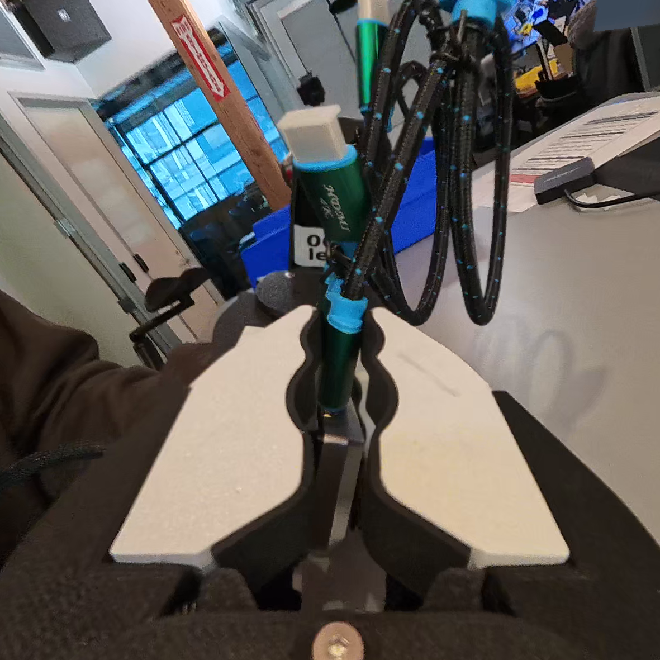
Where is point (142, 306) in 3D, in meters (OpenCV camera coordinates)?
(-1.354, -0.166, 3.344)

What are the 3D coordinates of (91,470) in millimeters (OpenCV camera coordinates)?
(-40, 24, 77)

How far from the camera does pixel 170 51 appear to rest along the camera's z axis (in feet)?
12.94

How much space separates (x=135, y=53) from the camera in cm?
397.7

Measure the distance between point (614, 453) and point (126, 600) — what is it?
208 millimetres

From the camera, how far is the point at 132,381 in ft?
1.24

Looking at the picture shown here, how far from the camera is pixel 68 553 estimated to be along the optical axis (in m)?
0.07

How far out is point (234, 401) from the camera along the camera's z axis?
91 mm

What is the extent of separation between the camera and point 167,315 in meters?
0.74

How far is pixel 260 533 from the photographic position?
0.219 feet

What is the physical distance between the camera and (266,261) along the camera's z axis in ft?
1.84

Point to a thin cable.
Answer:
[563,181]
